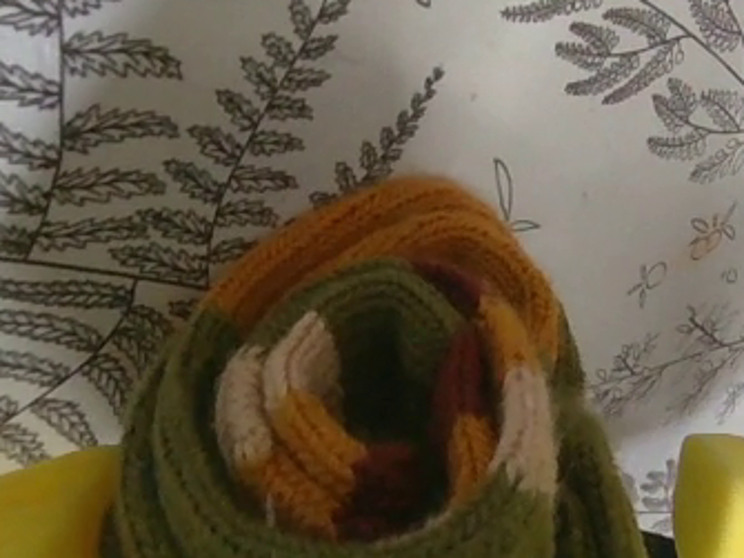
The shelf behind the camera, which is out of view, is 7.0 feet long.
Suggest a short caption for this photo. Coiled multicoloured knitwear on a leaf-patterned surface
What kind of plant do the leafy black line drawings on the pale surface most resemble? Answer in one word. Fern
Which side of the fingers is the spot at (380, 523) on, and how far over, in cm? left: 0.3 centimeters
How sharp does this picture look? It looks rather soft and slightly blurry.
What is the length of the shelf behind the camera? The shelf behind the camera is 7.0 feet long.
